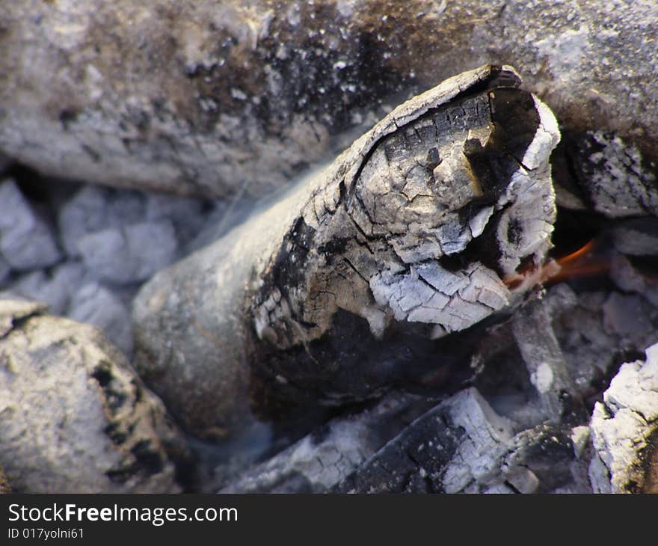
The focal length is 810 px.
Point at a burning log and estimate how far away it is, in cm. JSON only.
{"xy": [361, 259], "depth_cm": 27.2}
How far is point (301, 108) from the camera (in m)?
0.339
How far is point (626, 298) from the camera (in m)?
0.322
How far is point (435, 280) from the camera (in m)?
0.264
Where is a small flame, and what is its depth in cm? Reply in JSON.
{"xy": [562, 268], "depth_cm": 31.4}
